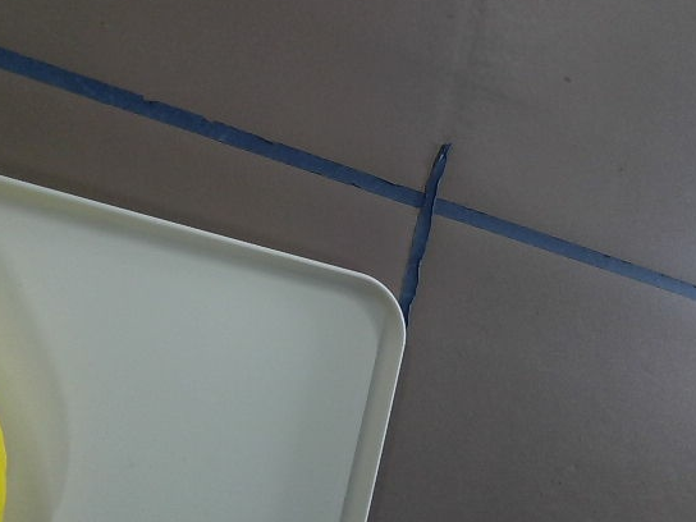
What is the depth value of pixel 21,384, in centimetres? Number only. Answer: 28.1
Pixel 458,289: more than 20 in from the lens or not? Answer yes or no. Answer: No
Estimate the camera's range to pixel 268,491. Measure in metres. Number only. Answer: 0.316
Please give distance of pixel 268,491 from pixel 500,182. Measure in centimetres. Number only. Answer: 22.9
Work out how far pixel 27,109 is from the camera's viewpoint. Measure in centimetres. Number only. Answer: 28.9
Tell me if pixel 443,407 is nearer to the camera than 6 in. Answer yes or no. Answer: No
